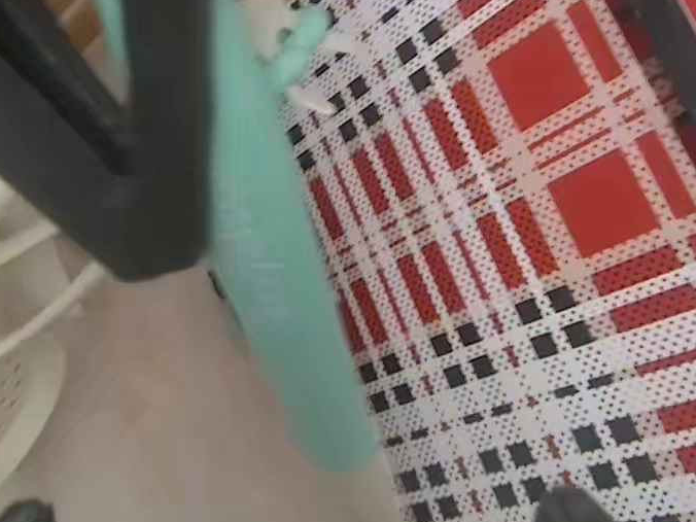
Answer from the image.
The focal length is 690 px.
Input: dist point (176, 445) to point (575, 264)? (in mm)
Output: 371mm
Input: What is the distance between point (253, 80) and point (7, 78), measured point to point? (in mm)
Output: 35mm
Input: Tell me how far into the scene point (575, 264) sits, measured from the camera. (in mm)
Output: 623mm
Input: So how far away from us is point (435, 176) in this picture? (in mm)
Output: 686mm
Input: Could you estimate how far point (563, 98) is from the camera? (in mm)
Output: 598mm
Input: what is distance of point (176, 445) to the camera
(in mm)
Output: 606mm
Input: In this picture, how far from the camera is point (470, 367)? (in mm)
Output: 707mm
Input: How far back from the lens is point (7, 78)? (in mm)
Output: 91mm
